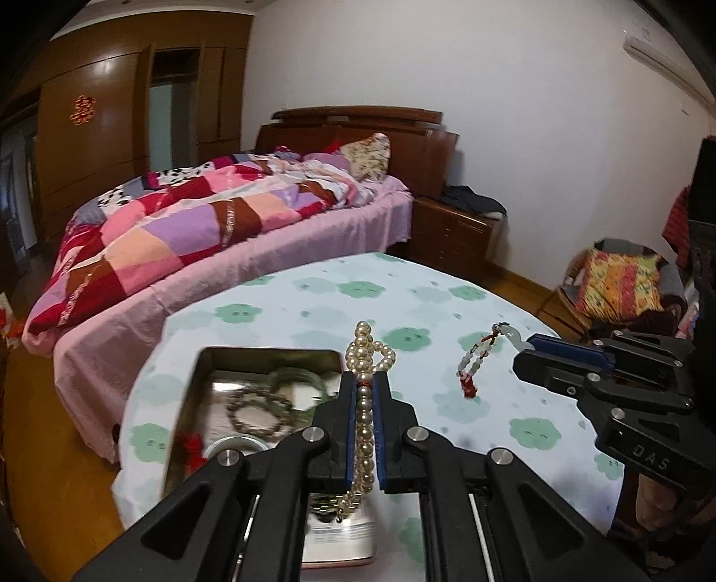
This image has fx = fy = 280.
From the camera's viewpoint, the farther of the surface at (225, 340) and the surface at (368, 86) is the surface at (368, 86).
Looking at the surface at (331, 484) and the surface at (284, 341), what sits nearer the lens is the surface at (331, 484).
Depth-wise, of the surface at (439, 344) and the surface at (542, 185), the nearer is the surface at (439, 344).
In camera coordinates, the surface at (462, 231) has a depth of 1.48 metres.
